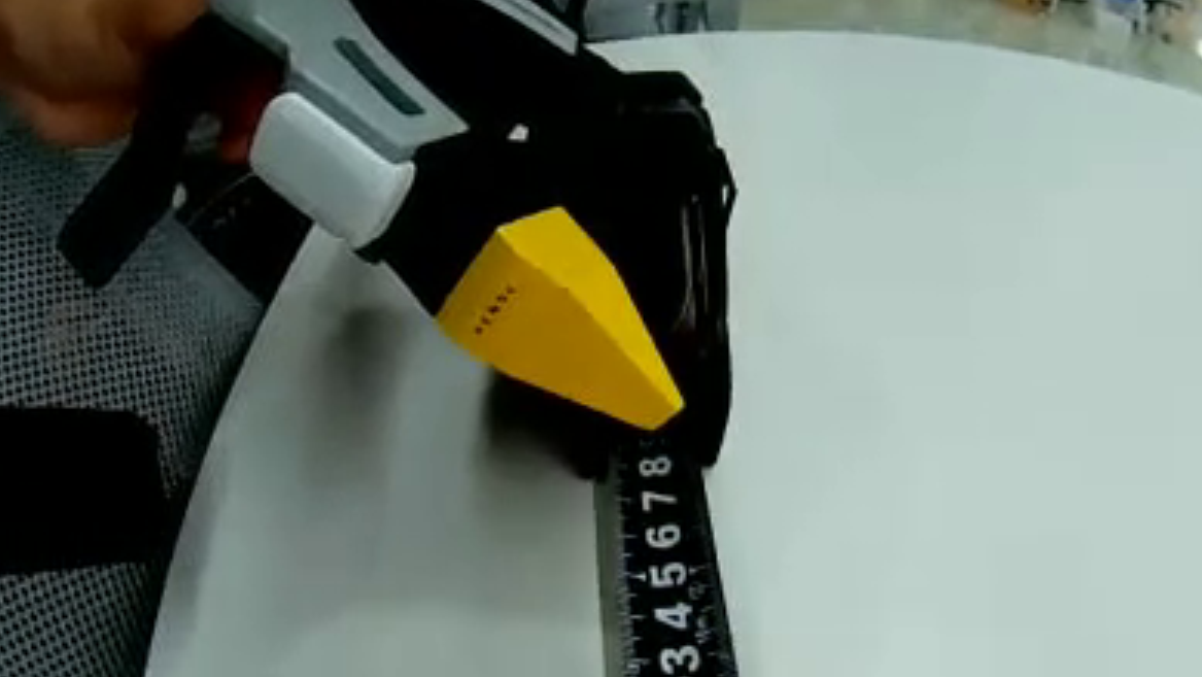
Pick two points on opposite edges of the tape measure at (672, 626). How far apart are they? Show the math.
Physical size ≈ 2.2 cm
Edge pixels: (614, 637), (723, 617)
Apparent size = sqrt((723 - 614)^2 + (637 - 617)^2) = 111 px
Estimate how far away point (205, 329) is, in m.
0.213
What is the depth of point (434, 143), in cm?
10.9
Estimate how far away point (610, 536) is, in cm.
16.2
